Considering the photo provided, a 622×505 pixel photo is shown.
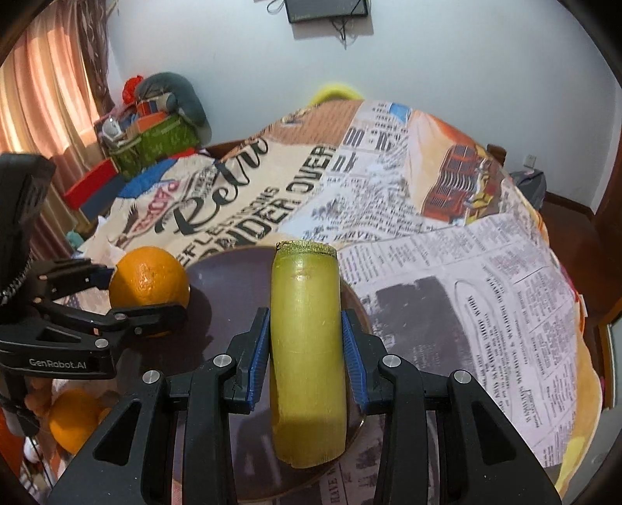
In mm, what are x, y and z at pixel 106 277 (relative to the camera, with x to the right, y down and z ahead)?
(-161, 16, 147)

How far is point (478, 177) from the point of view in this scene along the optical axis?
0.282 m

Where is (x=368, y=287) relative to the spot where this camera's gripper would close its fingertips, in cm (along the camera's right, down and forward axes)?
(4.7, -1.4, 4.7)

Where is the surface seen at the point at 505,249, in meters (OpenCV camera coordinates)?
(0.207, -0.009, 0.183)

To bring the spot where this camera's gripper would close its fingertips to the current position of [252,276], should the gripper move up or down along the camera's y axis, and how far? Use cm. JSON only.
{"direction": "up", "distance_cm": 2.2}

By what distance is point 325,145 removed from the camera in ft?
1.270

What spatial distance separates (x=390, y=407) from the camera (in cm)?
6.0

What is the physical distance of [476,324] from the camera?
0.450ft

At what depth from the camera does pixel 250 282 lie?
0.615 ft

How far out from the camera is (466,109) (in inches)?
35.31

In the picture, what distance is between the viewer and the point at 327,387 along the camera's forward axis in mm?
88

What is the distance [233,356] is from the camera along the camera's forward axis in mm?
80

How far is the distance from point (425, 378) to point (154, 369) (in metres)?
0.186

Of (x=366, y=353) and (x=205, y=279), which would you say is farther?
(x=205, y=279)

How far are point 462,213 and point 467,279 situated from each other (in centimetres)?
10.6

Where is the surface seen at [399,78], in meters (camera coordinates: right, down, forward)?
(0.497, -0.931, 0.917)

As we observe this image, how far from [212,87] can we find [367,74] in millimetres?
957

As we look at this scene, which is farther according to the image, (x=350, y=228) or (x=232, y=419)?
(x=350, y=228)

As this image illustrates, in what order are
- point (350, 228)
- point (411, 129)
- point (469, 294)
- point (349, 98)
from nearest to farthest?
point (469, 294) → point (350, 228) → point (411, 129) → point (349, 98)

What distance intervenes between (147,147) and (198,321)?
1.468 metres

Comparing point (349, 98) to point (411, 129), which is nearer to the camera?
point (411, 129)

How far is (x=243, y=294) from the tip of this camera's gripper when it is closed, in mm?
73

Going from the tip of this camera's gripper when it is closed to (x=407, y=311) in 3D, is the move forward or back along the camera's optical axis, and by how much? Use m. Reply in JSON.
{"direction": "forward", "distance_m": 0.027}

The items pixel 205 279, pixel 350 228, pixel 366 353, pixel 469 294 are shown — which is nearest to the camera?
pixel 366 353

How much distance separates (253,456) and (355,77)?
1.417 metres

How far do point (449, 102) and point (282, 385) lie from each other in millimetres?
1445

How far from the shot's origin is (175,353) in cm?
15.8
